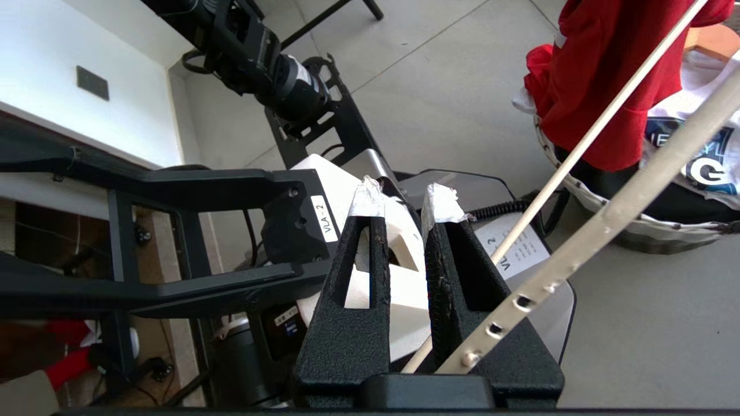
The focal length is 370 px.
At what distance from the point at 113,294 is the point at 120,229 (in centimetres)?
4.9

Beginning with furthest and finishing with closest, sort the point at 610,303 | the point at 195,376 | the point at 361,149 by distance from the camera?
the point at 195,376 → the point at 610,303 → the point at 361,149

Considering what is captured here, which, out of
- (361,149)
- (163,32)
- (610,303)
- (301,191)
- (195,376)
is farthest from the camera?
(163,32)

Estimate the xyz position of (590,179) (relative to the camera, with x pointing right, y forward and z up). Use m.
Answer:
(0.332, 0.570, 0.043)

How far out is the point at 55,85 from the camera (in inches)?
40.55

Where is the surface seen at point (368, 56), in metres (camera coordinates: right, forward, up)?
(-0.014, 1.242, 0.502)

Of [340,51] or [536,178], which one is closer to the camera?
[536,178]

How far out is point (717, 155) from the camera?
489 mm

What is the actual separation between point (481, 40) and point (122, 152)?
111.7 cm

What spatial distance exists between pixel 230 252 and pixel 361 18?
914 mm

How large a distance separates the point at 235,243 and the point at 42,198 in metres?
0.56

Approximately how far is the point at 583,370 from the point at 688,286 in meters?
0.26

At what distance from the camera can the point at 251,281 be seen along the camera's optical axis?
0.22m

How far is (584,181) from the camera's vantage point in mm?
579

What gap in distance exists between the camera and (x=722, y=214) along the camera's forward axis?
1.541 feet

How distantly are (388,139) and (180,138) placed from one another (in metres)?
0.82

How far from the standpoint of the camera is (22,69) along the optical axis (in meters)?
0.97

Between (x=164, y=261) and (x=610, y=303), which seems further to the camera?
(x=164, y=261)

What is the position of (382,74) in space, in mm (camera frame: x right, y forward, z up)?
(31, 1192, 425)

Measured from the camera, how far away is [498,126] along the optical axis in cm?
97.1

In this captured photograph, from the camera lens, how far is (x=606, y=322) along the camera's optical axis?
75.8 cm

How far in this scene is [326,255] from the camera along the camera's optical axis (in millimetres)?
259

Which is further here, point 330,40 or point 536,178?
point 330,40
